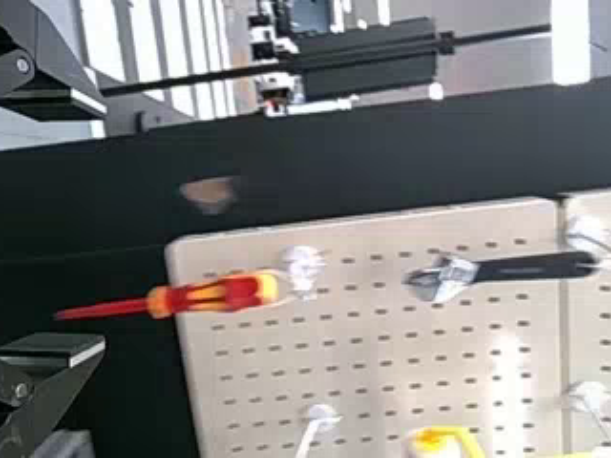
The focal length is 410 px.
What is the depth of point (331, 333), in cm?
47.3
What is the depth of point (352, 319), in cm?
46.9
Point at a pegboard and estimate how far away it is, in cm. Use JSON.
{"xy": [413, 365], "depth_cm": 46.9}
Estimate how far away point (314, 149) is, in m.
0.50
